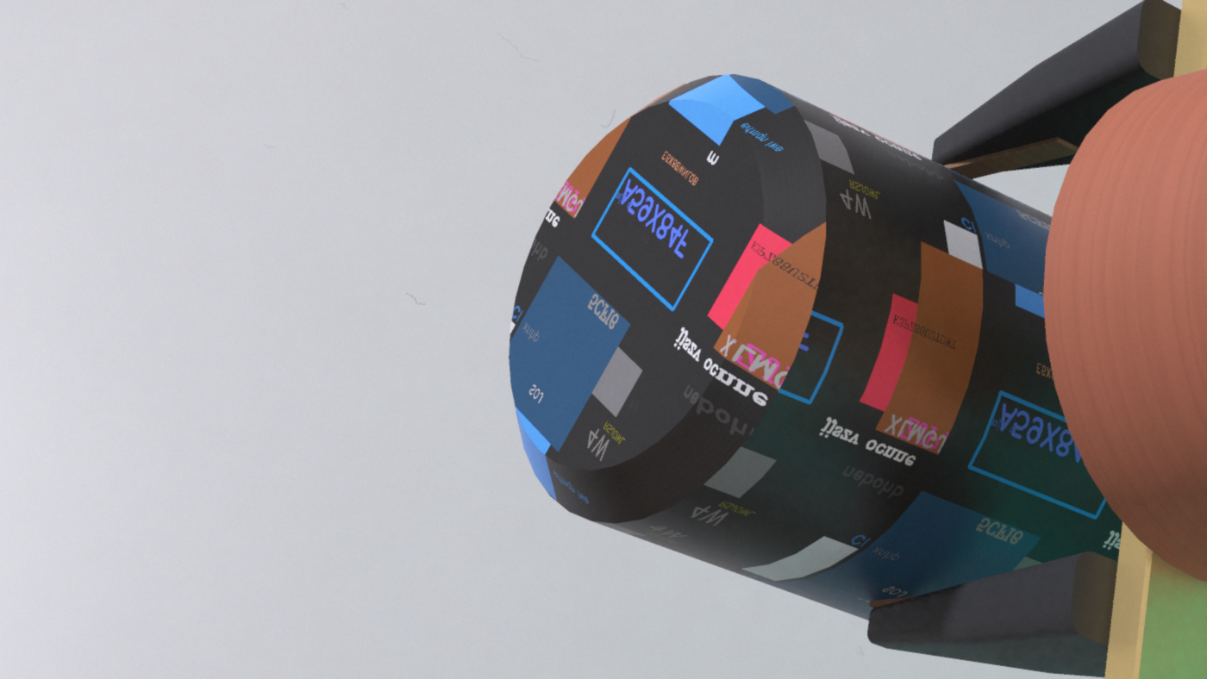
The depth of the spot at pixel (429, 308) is 1.363 metres.
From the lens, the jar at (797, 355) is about 0.470 metres away.
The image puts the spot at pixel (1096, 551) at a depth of 0.510 metres.
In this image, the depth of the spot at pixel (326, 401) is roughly 1.347 metres.
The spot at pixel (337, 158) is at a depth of 1.387 metres.
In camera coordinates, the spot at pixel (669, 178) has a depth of 0.495 metres.
